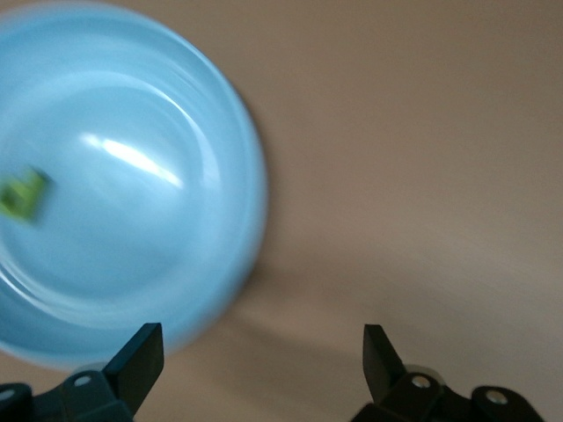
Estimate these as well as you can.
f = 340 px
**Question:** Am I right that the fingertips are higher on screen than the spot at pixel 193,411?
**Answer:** yep

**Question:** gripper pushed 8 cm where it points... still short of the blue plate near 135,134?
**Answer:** nope

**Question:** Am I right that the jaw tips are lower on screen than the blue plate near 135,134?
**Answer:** yep

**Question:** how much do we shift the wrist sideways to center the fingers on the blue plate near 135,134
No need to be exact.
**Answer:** left 8 cm

